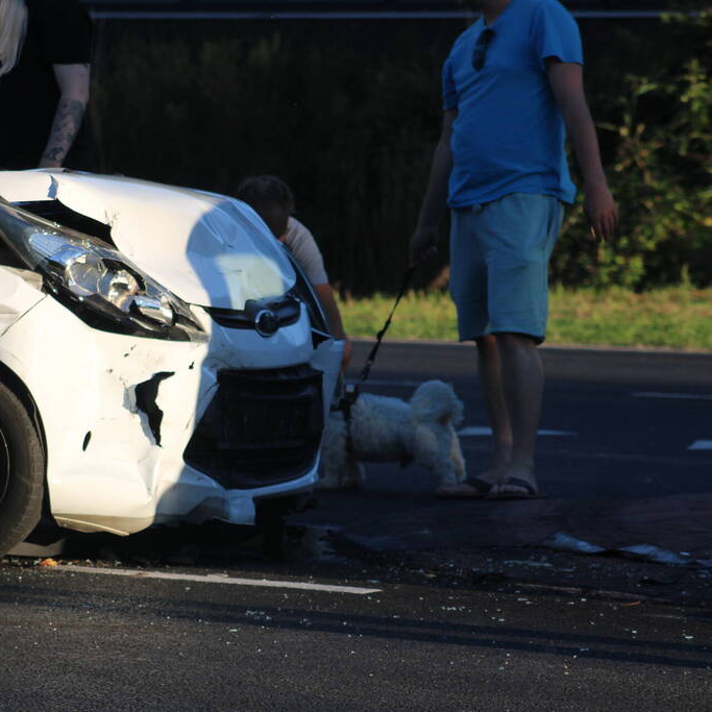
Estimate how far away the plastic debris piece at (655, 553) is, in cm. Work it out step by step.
Endpoints: (621, 547), (691, 561)
True size ≈ 22.7 cm
Size in pixels = √((691 - 621)² + (561 - 547)²) = 71 px
Focal length ≈ 3660 px
Depth = focal length × true size / size in pixels = 3660 × 22.7 / 71 = 1170.2 cm
